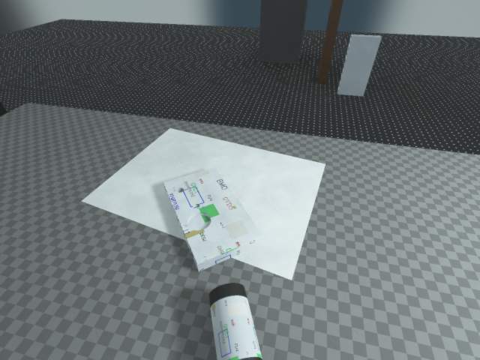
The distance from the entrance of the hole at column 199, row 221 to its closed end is 0.6 cm.
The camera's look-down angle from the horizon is 41°.
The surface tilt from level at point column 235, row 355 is 12°.
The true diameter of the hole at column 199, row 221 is 3.5 cm.
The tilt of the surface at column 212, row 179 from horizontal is 0°.
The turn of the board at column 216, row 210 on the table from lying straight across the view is 64°.
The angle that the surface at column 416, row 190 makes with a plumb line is 90°.
